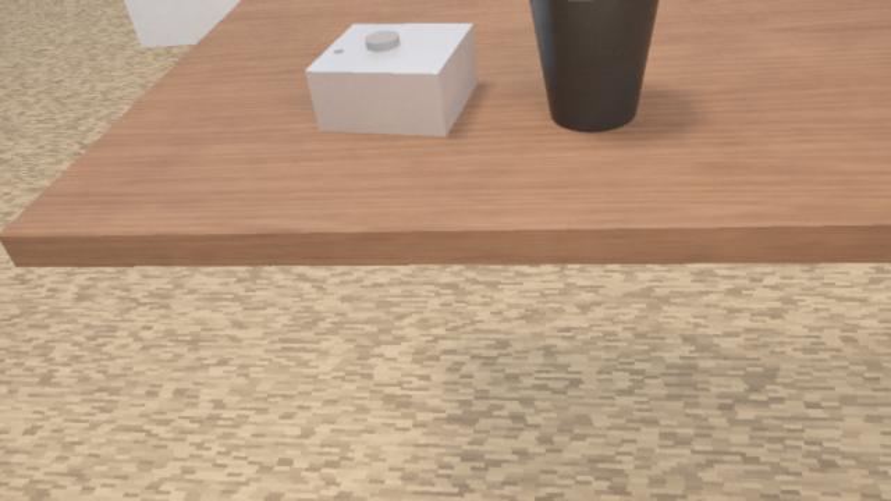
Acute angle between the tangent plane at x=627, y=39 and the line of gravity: 8 deg
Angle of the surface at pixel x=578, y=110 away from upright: 8 deg
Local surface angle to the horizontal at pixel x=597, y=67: 82 deg
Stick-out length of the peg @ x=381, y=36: 0.7 cm
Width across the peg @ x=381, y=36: 2.6 cm
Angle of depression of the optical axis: 37 deg
